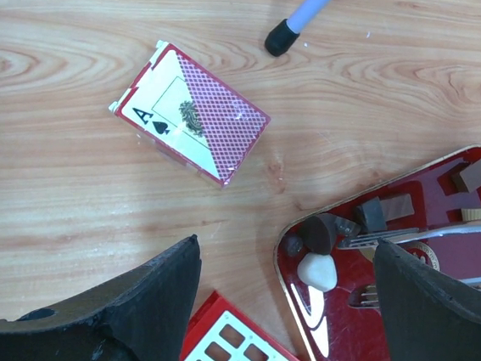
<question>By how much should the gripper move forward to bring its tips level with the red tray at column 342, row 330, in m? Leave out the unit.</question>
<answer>0.026</answer>
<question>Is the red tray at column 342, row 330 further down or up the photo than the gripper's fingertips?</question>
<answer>down</answer>
